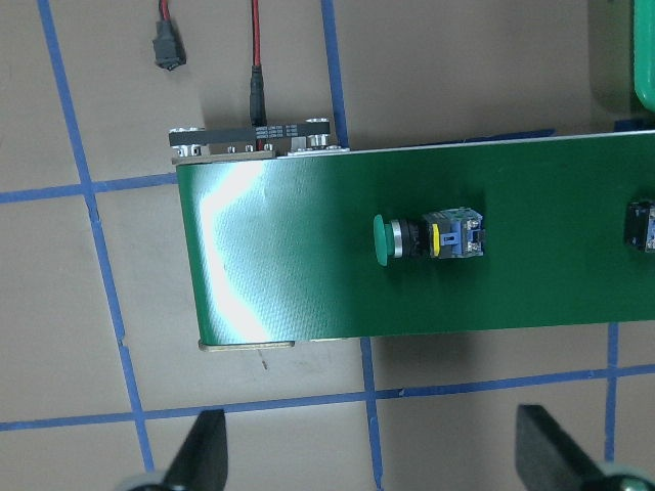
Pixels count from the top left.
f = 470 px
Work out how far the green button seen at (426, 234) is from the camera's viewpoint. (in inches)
Maybe 13.4 in.
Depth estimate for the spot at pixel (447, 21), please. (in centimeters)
It's 40.0 cm away.
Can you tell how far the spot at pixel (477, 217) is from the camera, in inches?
It's about 12.9 in away.
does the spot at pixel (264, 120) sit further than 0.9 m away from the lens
no
